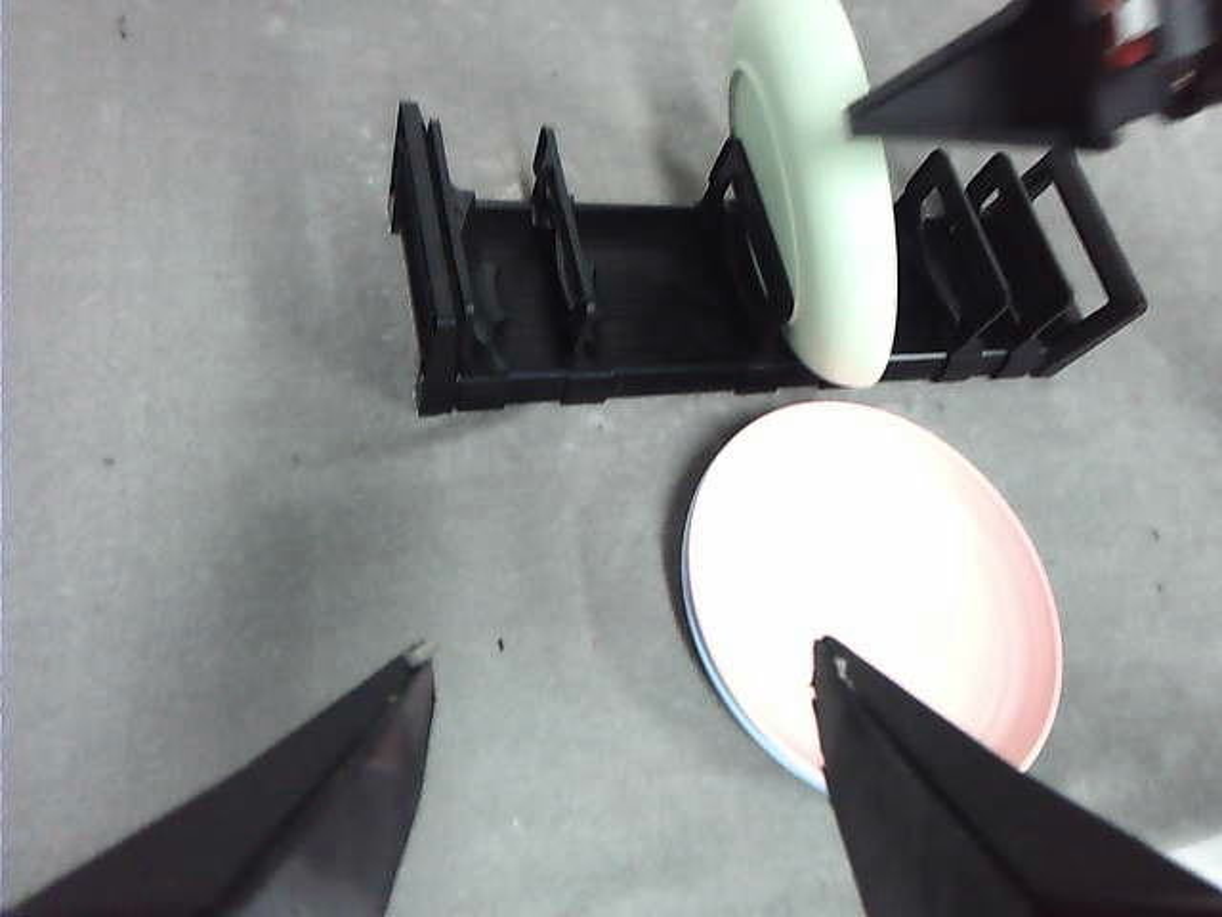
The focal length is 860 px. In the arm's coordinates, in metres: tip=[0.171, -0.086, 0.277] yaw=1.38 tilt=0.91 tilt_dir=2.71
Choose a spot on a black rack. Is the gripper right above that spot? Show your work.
Black rack: pixel (548, 297)
Where the gripper would land: (440, 853)
Offset right in the image ≈ 0.028 m
Offset up in the image ≈ 0.266 m
Image right, in the arm's axes = (cos(yaw), sin(yaw)) = (cos(1.38), sin(1.38)) = (0.190, 0.982)
Image up, in the arm's axes = (-sin(yaw), cos(yaw)) = (-0.982, 0.190)
Move = offset right × image right + offset up × image up = 0.028 × (0.190, 0.982) + 0.266 × (-0.982, 0.190) = (-0.256, 0.078) m
Target = tip + move = (0.171, -0.086) + (-0.256, 0.078) = (-0.085, -0.008) m
Distance to move = √((-0.256)² + 0.078²) = 0.268 m
Lined up (within 0.02 m)? 0.268 ≥ 0.02, so no
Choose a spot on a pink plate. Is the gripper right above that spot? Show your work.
Pink plate: pixel (837, 524)
Where the gripper would land: (440, 853)
Offset right in the image ≈ 0.190 m
Offset up in the image ≈ 0.160 m
Image right, in the arm's axes = (cos(yaw), sin(yaw)) = (cos(1.38), sin(1.38)) = (0.190, 0.982)
Image up, in the arm's axes = (-sin(yaw), cos(yaw)) = (-0.982, 0.190)
Move = offset right × image right + offset up × image up = 0.190 × (0.190, 0.982) + 0.160 × (-0.982, 0.190) = (-0.121, 0.217) m
Target = tip + move = (0.171, -0.086) + (-0.121, 0.217) = (0.050, 0.131) m
Distance to move = √((-0.121)² + 0.217²) = 0.248 m
Lined up (within 0.02 m)? 0.248 ≥ 0.02, so no
